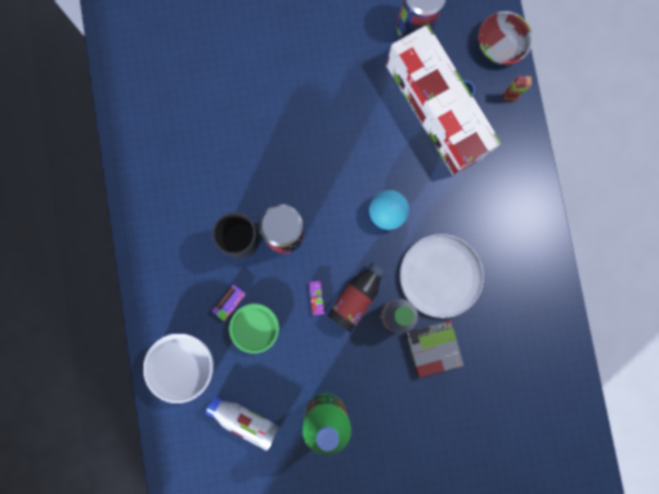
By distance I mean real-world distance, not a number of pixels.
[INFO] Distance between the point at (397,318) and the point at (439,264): 17.6 centimetres
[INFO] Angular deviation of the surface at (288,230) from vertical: 89°
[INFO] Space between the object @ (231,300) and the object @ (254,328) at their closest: 0.8 centimetres
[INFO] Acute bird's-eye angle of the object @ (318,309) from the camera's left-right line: 83°
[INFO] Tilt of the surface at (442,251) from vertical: 90°
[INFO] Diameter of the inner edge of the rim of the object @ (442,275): 14.0 centimetres
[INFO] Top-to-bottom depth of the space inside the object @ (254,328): 1.8 centimetres
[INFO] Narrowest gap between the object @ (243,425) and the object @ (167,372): 2.2 centimetres
